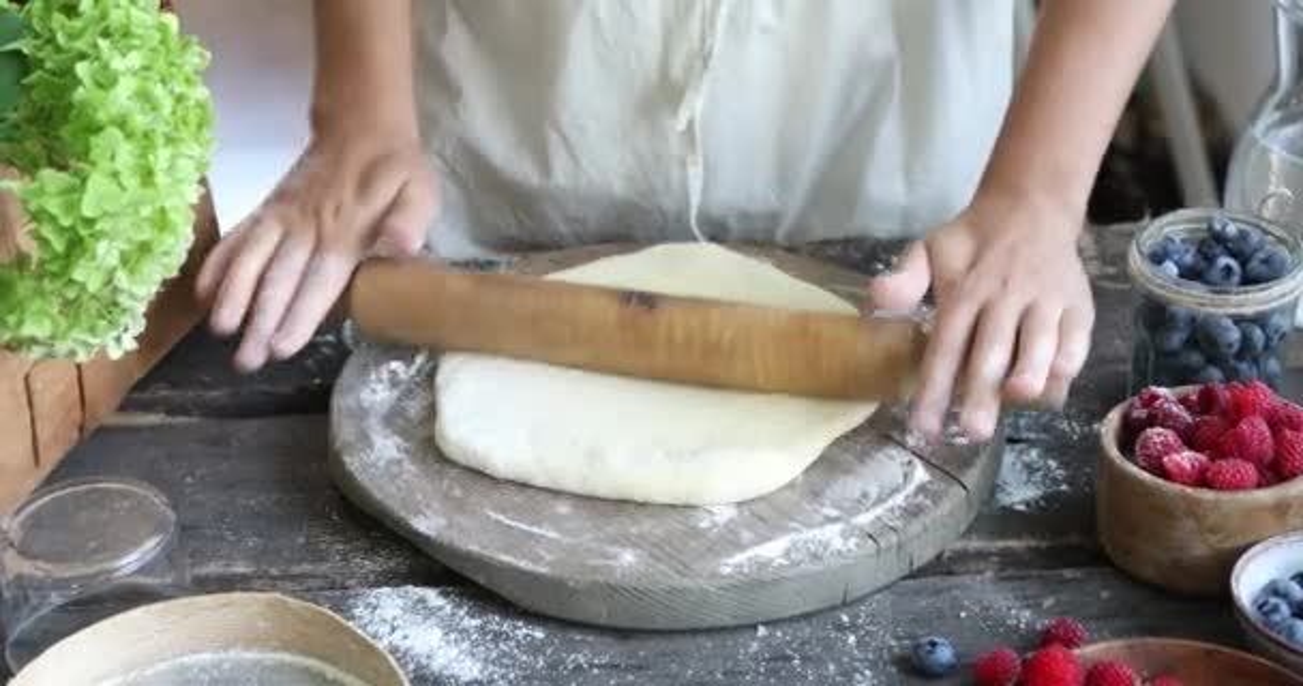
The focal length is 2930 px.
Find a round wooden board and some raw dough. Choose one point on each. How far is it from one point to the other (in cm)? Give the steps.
Round wooden board: pixel (652, 543), depth ≈ 135.9 cm
Raw dough: pixel (641, 410), depth ≈ 144.2 cm
Difference in the image plane ≈ 6.0 cm
Depth difference = 144.2 - 135.9 = 8.3 cm
Distance = √(difference in the image plane² + depth difference²) = √(6.0² + 8.3²) = 10.2 cm
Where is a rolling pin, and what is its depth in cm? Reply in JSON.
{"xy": [637, 333], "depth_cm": 145.3}
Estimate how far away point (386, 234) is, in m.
1.544
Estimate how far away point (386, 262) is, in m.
1.523
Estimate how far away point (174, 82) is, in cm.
116.0
